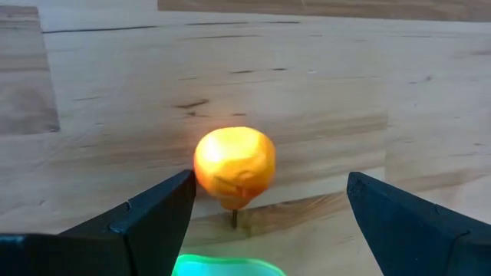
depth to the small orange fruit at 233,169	86 mm.
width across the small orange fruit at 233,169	30 mm.
